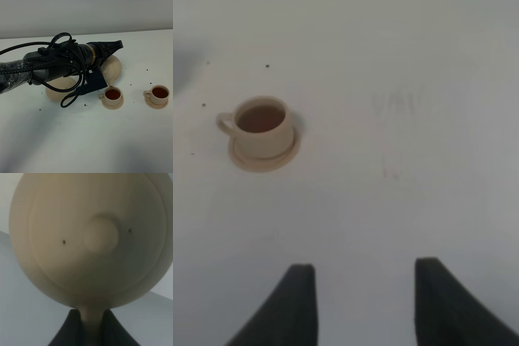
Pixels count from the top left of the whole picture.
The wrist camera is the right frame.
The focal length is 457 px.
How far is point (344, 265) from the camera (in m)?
0.398
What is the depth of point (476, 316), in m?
0.087
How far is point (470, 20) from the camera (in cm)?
60.9
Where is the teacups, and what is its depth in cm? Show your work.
Pixel: (259, 127)
Edge pixels: (246, 101), (275, 168)
Size in the image = √((275 - 246)² + (168 - 101)²) = 73 px
Real size ≈ 7.4 cm
Distance from the camera = focal length × real size / size in the image = 457 × 7.4 / 73 = 46.3 cm
